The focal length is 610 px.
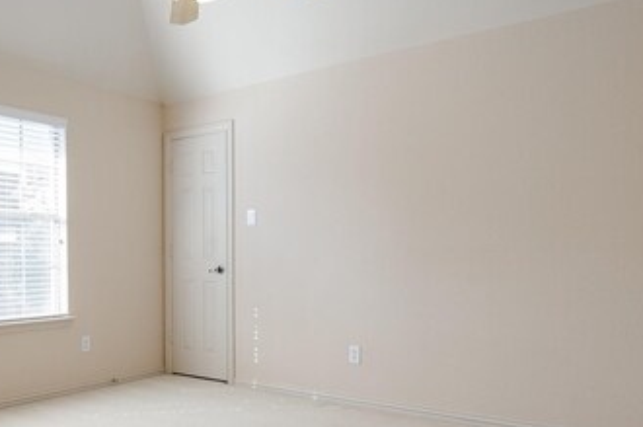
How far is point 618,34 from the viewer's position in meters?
3.74

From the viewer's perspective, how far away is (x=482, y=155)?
13.3 ft

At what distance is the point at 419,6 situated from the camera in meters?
4.06

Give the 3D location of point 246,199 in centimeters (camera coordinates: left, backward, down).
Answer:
(62, -496, -11)

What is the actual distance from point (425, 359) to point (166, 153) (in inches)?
113

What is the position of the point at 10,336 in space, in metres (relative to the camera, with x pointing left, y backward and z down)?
(2.21, -4.02, 0.87)

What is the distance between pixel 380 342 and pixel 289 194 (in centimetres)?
131

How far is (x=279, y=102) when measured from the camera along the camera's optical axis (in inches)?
190

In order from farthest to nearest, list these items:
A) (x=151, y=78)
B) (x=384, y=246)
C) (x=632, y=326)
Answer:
(x=151, y=78) > (x=384, y=246) > (x=632, y=326)

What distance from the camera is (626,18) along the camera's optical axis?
3.73m

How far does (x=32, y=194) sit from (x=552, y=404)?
3760 millimetres

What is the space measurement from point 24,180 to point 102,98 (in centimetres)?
99

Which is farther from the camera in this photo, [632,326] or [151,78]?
[151,78]

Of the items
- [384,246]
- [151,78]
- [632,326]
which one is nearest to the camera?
[632,326]

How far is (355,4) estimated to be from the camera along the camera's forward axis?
415 cm

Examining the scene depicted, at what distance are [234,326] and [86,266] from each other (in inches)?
51.2

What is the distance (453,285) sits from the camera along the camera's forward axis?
13.5 ft

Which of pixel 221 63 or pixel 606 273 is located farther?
pixel 221 63

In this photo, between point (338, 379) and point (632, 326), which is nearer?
point (632, 326)

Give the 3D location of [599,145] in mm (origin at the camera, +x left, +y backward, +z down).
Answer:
(-1502, -3748, -360)

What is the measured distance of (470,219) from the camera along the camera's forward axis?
4.08 metres

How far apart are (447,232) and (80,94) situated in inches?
116

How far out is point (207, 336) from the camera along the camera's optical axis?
5.09 metres
